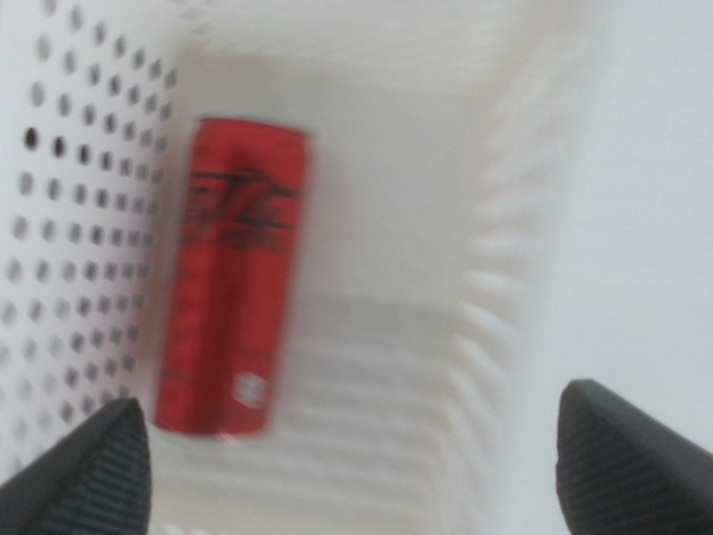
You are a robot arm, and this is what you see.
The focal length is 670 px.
Q: Where would you grab the dustbin, its right or left side, to pull it out toward the nearest side edge of the image?
A: left
Q: The dustbin would fall on which page of a book spread, right or left, if the image is printed as-is?
A: left
